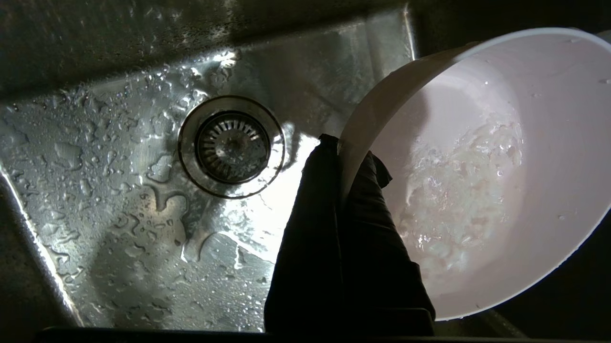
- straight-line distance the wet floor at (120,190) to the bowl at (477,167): 35 centimetres
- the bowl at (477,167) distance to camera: 16 centimetres
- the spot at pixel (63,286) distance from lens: 36 centimetres
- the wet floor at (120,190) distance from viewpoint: 35 centimetres
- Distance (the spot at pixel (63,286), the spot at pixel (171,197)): 16 centimetres
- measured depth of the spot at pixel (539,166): 15 centimetres
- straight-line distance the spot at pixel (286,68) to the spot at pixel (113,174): 23 centimetres
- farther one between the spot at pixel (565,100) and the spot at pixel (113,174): the spot at pixel (113,174)
